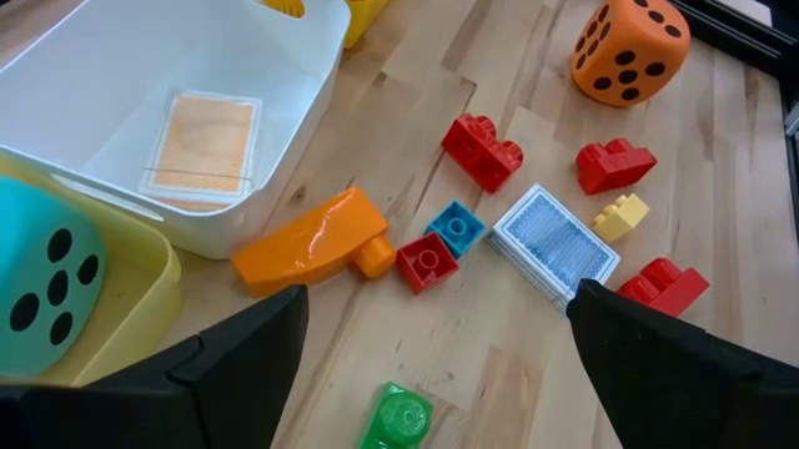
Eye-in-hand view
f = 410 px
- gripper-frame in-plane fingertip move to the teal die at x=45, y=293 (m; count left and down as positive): [+0.18, +0.04]
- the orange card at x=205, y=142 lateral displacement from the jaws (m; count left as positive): +0.15
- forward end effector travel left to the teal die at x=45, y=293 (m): 0.07
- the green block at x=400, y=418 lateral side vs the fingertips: left
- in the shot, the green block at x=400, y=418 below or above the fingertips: below
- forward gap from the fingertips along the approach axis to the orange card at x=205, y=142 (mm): 182
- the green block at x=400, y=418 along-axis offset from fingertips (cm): 7
